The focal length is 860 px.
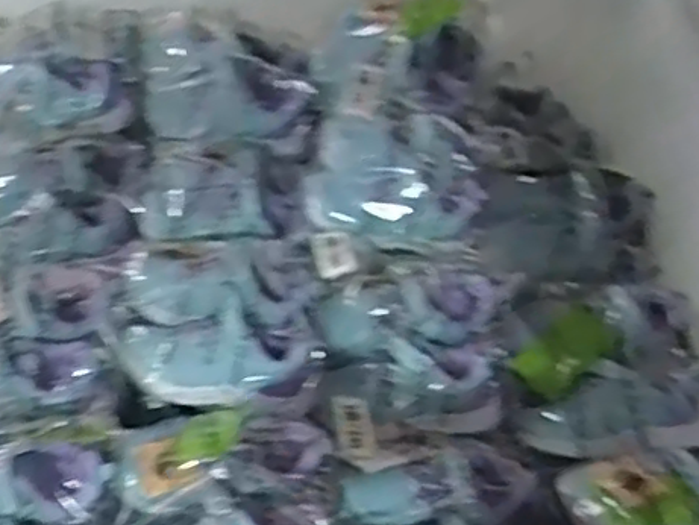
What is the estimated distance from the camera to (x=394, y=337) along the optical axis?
0.741m

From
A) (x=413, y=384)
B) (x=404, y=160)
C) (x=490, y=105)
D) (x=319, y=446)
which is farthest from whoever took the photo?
(x=490, y=105)

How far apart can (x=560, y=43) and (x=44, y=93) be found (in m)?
0.645

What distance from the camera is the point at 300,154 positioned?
856mm

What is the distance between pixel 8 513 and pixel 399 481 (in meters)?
0.299

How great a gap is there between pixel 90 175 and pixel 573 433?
487 mm

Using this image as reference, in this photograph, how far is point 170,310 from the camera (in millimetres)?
706

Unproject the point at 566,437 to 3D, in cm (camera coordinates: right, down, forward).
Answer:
(17.9, 15.2, 77.4)

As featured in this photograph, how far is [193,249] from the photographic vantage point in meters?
0.753

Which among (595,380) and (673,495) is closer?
(673,495)

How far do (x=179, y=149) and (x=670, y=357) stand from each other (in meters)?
0.481

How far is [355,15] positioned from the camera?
0.917 meters

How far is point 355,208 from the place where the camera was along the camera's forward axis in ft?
2.609

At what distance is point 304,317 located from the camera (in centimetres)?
72.9

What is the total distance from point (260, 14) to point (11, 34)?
27.4 cm

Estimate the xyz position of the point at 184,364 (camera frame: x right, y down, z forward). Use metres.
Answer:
(-0.129, 0.080, 0.656)

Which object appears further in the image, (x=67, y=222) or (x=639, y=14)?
(x=639, y=14)

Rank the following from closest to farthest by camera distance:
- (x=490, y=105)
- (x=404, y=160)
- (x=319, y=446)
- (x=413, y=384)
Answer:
(x=319, y=446) < (x=413, y=384) < (x=404, y=160) < (x=490, y=105)

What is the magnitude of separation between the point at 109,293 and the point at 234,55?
11.09 inches

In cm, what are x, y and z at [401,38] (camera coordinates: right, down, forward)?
(4.2, -21.1, 87.3)

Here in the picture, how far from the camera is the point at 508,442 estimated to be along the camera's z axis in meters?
0.734

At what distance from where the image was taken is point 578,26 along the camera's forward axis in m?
1.101

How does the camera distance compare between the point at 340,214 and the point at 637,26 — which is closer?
the point at 340,214
